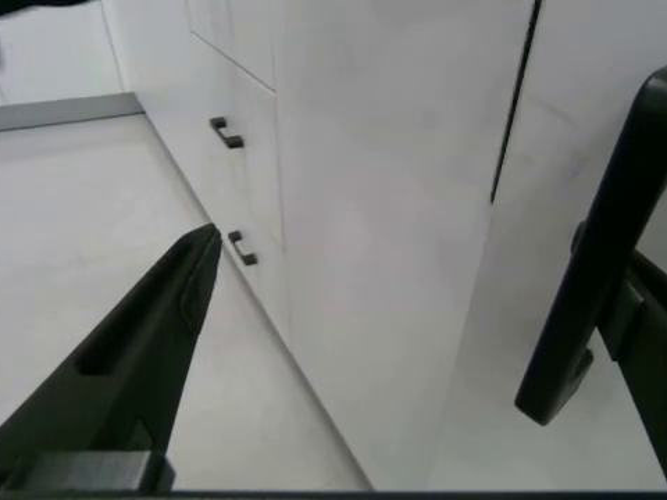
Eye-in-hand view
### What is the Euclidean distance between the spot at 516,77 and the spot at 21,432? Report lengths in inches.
8.5 in

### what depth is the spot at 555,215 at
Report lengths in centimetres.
20.1 cm

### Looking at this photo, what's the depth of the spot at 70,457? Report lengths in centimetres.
6.3 cm

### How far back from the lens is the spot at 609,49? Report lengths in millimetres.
164 mm

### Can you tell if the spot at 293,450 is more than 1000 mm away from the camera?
No

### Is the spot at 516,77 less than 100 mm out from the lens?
No

